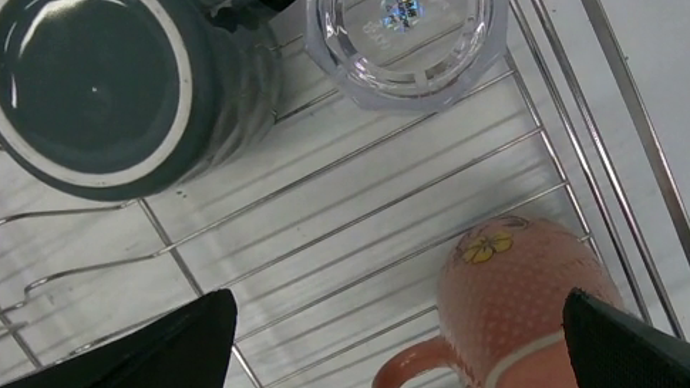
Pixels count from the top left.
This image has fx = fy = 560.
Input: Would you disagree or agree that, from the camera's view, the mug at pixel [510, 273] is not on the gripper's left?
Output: Agree
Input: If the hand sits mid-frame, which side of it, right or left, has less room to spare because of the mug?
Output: Right
